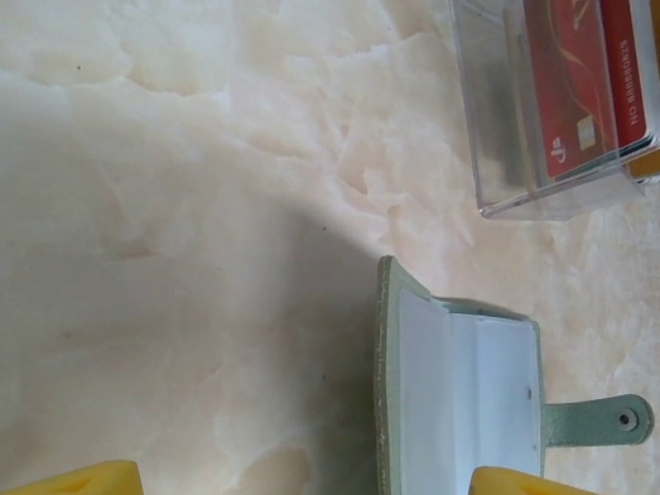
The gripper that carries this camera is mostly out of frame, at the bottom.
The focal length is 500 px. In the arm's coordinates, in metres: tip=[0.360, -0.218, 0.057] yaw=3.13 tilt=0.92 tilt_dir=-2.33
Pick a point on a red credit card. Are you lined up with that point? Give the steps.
Red credit card: pixel (572, 63)
Where the gripper would land if lowered vertically: (192, 462)
Offset right in the image ≈ 0.118 m
Offset up in the image ≈ 0.138 m
Image right, in the arm's axes = (cos(yaw), sin(yaw)) = (cos(3.13), sin(3.13)) = (-1.000, 0.012)
Image up, in the arm's axes = (-sin(yaw), cos(yaw)) = (-0.012, -1.000)
Move = offset right * image right + offset up * image up = 0.118 * (-1.000, 0.012) + 0.138 * (-0.012, -1.000) = (-0.120, -0.137) m
Goal = tip + move = (0.360, -0.218) + (-0.120, -0.137) = (0.240, -0.355) m
Length of the move = sqrt((-0.120)^2 + (-0.137)^2) = 0.182 m
Lined up (within 0.02 m)? 0.182 >= 0.02, so no
